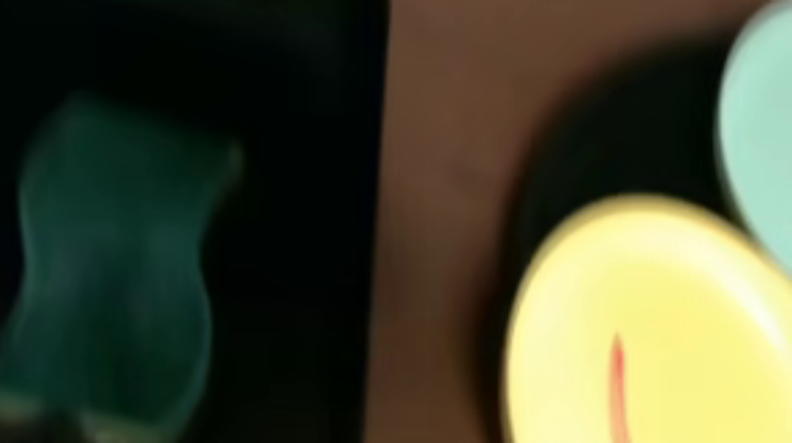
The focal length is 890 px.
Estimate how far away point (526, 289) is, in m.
0.360
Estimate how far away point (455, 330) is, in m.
0.372
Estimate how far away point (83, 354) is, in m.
0.298
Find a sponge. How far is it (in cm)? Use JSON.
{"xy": [102, 264], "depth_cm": 31.3}
